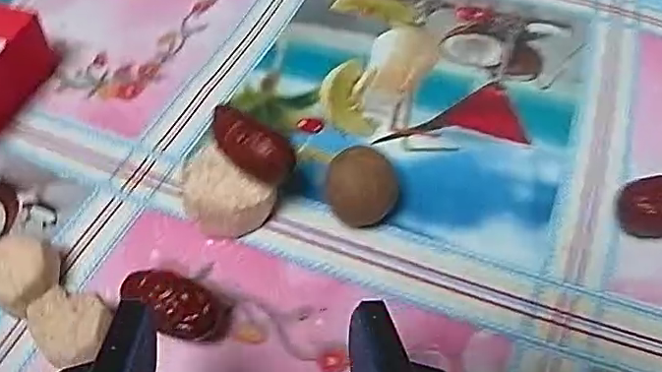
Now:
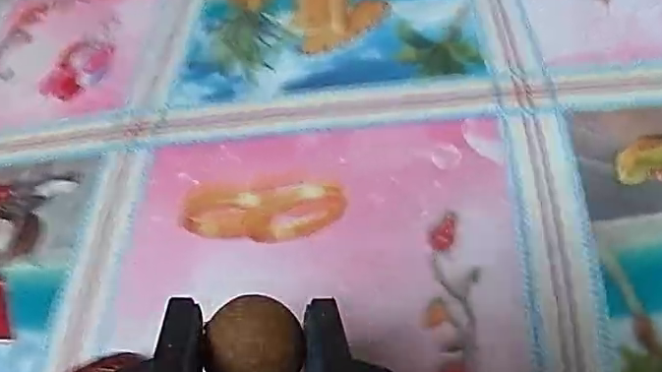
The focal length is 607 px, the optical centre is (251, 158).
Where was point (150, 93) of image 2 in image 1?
out of view
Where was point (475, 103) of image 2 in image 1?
out of view
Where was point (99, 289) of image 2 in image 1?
[615, 126]
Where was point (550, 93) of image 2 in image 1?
out of view
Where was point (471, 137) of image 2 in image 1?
out of view
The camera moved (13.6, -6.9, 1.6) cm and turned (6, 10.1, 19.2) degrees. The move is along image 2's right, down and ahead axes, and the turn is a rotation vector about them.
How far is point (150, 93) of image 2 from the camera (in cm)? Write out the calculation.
Same point in image 1: out of view, so can't triangulate
Estimated depth: about 25.2 cm
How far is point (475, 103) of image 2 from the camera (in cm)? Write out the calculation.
Same point in image 1: out of view, so can't triangulate
Estimated depth: about 19.9 cm
